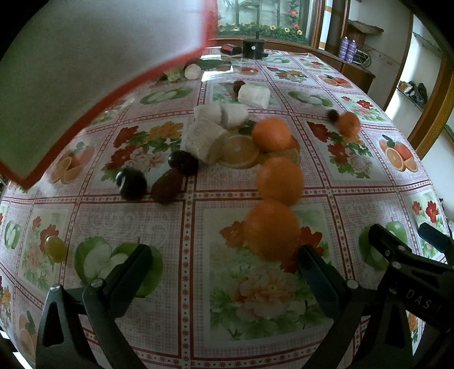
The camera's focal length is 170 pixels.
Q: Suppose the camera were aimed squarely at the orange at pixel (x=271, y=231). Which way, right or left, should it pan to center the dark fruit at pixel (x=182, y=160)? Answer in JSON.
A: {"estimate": "left"}
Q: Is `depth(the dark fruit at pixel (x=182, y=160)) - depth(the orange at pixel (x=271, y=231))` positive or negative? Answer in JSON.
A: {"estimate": "positive"}
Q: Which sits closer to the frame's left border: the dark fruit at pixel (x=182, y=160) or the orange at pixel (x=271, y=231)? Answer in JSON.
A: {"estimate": "the dark fruit"}
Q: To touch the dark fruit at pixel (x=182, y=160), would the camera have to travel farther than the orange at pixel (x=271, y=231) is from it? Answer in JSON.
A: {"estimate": "yes"}
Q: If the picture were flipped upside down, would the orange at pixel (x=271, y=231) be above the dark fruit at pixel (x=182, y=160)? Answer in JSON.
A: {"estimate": "yes"}
